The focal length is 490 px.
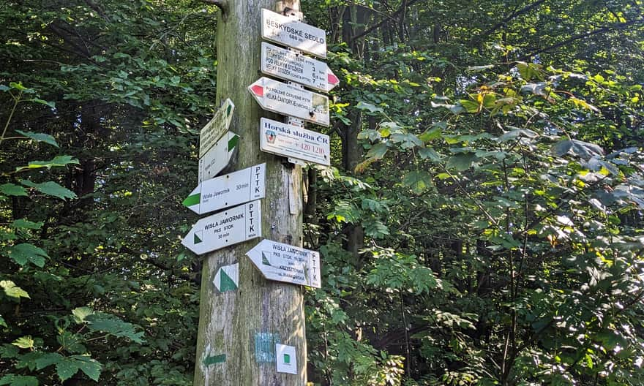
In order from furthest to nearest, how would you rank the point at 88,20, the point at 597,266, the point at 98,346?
1. the point at 88,20
2. the point at 98,346
3. the point at 597,266

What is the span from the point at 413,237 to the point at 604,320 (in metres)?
3.32

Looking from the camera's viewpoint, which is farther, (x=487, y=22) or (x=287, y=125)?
(x=487, y=22)

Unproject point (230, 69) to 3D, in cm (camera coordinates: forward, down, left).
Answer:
(231, -58, 43)

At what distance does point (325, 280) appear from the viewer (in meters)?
5.07

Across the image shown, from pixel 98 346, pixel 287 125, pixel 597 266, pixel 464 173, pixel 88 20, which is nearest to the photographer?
pixel 287 125

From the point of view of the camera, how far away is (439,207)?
6320 millimetres

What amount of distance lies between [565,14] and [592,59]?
0.89 metres

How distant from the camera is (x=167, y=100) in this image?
5.18 meters

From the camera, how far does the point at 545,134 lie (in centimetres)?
348

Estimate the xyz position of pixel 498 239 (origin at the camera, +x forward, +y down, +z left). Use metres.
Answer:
(3.91, 0.37, -1.39)

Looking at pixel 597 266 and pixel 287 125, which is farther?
pixel 597 266

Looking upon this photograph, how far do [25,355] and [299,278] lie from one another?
1.41 meters

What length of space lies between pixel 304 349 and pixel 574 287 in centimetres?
480

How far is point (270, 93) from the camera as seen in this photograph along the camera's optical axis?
85.4 inches

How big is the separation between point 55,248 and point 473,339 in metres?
6.25

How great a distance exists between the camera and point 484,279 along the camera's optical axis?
29.3ft

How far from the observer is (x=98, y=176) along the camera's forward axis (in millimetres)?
7312

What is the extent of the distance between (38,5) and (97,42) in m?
0.73

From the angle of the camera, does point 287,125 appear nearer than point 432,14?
Yes

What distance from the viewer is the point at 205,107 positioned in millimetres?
5191

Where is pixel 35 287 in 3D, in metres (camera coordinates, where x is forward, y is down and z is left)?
(4.08, 0.78, 2.37)

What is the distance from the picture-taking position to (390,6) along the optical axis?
333 inches
